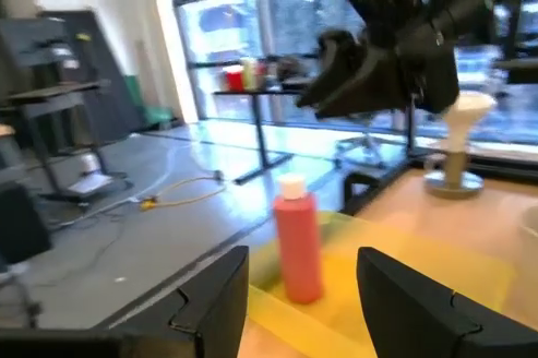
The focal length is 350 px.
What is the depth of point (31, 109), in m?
2.647
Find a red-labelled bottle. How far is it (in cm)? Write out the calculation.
Position in the image: (294, 205)
Opposite edges: (278, 240), (318, 236)
Size in the image = √((318 - 278)² + (240 - 236)²) = 40 px
Real size ≈ 4.7 cm
Distance = focal length × real size / size in the image = 350 × 4.7 / 40 = 41.1 cm
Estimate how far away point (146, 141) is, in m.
4.826
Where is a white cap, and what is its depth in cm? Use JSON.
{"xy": [291, 180], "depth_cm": 38.8}
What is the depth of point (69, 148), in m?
3.547
